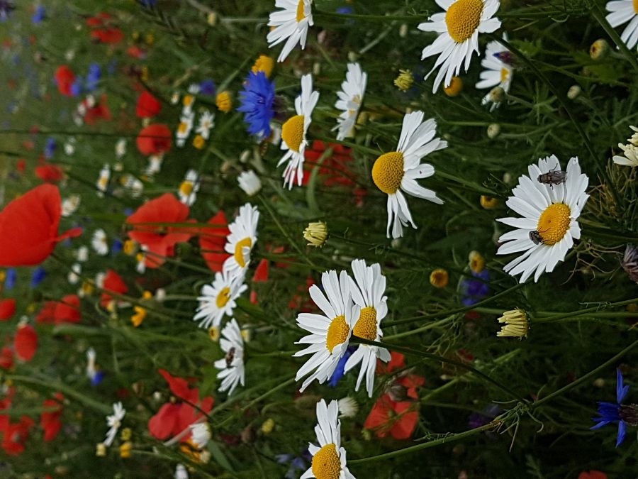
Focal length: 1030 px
The estimated depth of point (x=536, y=211) from the camera is 13 inches.
As far as I can tell, the blue cornflower at (x=257, y=103) is 19 inches from the camera.
The segment joining point (x=622, y=221) and the blue cornflower at (x=257, y=103) has a length of 8 inches.
Straight-line distance, the red poppy flower at (x=161, y=232) to the yellow disc floret at (x=388, y=172): 9 inches.
